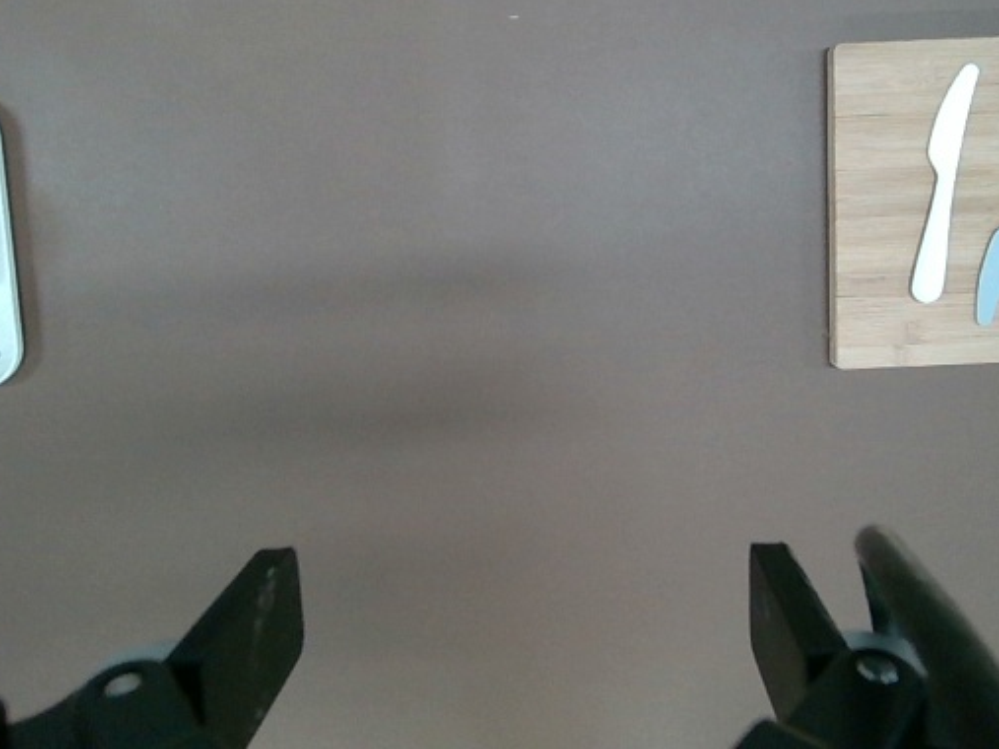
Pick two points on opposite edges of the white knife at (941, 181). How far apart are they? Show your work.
Physical size ≈ 17.1 cm
Edges: (921, 302), (960, 69)
Apparent size = √((960 - 921)² + (302 - 69)²) = 236 px
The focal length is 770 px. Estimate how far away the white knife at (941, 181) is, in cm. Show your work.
Depth = focal length × physical size / apparent size = 770 × 17.1 / 236 = 55.8 cm
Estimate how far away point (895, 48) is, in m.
0.546
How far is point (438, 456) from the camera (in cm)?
59.1
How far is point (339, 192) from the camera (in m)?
0.569
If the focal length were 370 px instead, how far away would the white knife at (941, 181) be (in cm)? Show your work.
Depth = focal length × physical size / apparent size = 370 × 17.1 / 236 = 26.8 cm
